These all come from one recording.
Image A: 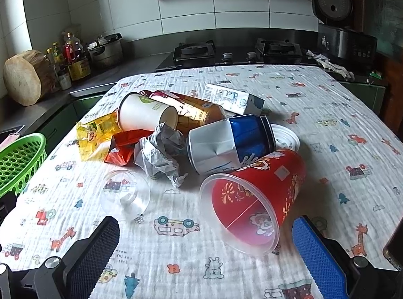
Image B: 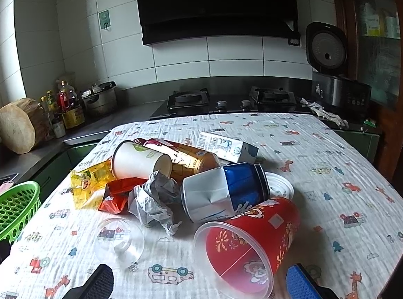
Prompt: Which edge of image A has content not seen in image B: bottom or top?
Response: Bottom

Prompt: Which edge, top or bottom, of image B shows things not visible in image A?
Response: Top

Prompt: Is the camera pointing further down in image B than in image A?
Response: No

